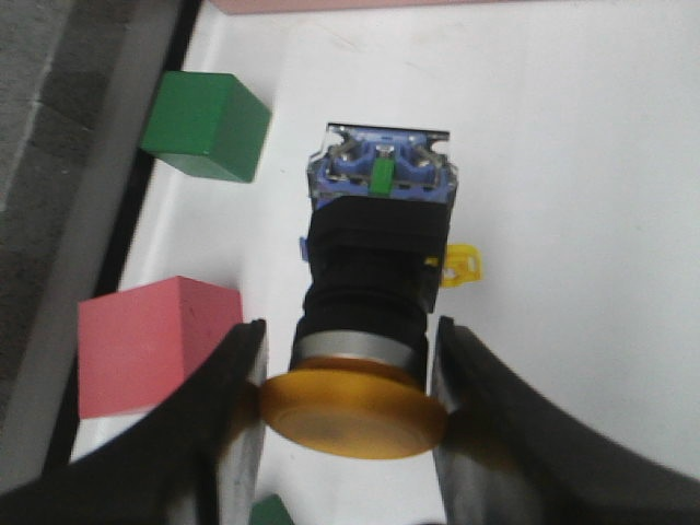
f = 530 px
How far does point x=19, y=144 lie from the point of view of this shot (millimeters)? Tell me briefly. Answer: The estimated depth of point x=19, y=144 from the camera is 273 millimeters.
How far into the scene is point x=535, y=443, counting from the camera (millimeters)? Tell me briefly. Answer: Looking through the camera, point x=535, y=443 is about 69 millimeters away.
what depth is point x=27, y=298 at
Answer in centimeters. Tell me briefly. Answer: The distance between the lens and point x=27, y=298 is 28.5 centimeters.
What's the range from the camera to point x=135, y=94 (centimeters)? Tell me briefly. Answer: Point x=135, y=94 sits 34.2 centimeters from the camera.
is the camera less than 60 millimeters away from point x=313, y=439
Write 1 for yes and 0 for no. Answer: 0
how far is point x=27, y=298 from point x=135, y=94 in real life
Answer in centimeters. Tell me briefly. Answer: A string stretched from point x=135, y=94 to point x=27, y=298 would measure 13.9 centimeters.
